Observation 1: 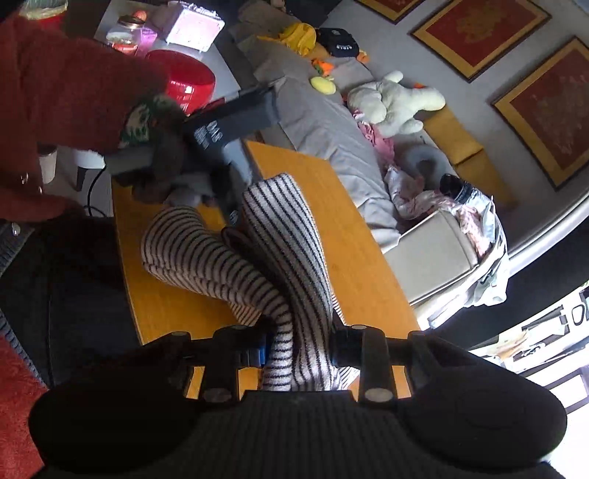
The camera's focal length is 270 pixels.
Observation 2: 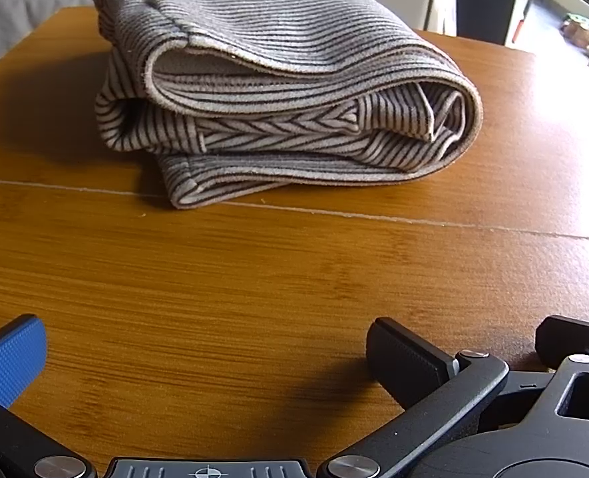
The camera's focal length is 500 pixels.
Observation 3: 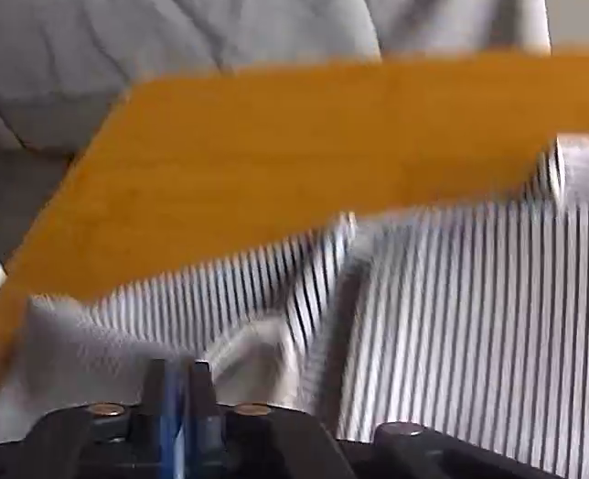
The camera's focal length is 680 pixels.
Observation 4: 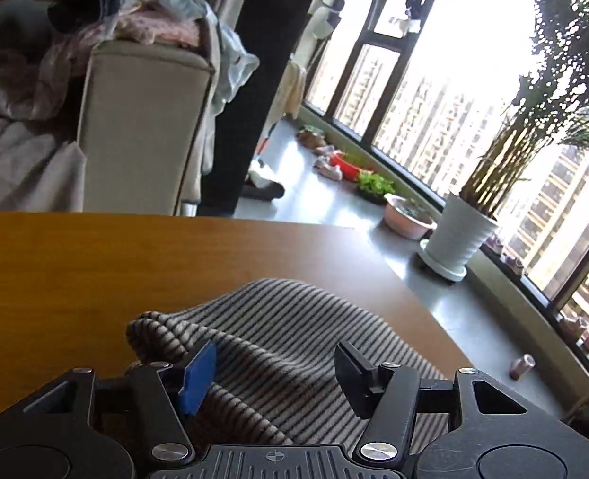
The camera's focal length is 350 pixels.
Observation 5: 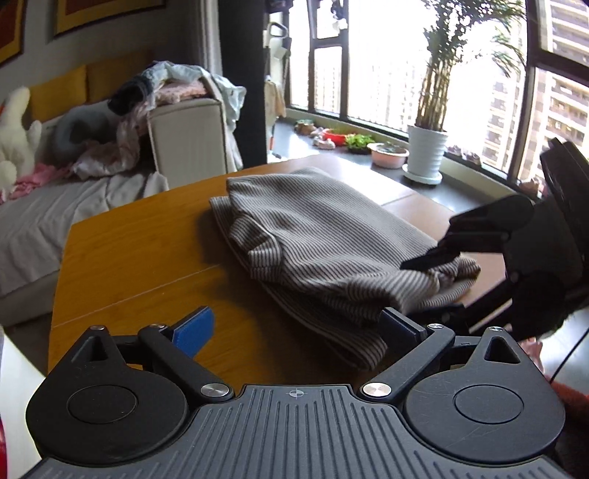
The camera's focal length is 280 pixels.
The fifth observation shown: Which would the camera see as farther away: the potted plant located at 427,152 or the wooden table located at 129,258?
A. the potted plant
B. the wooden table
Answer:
A
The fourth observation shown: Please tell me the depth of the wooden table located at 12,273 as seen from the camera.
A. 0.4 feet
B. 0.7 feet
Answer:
B
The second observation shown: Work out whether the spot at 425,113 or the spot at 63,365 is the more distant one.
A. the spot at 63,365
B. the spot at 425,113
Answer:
B
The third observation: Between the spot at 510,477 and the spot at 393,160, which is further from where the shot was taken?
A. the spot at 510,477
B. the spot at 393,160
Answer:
B
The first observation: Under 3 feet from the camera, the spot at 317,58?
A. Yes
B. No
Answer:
B
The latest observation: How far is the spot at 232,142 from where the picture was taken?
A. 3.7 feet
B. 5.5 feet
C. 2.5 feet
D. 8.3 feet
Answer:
A
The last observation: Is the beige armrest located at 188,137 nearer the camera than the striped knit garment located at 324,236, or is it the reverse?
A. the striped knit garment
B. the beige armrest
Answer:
A
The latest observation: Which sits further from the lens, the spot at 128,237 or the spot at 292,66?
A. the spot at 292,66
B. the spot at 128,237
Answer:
A
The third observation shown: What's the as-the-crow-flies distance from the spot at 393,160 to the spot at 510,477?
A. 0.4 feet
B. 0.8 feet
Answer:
B
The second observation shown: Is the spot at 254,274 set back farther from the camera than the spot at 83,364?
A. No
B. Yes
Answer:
B
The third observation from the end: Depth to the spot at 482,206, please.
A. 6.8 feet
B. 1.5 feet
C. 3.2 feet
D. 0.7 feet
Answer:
D
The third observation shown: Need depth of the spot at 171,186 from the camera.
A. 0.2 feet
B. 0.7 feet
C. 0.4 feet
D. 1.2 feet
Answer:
D
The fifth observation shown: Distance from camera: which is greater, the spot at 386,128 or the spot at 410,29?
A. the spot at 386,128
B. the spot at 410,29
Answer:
A
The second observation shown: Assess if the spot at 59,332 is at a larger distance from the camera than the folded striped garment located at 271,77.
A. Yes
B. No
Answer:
B
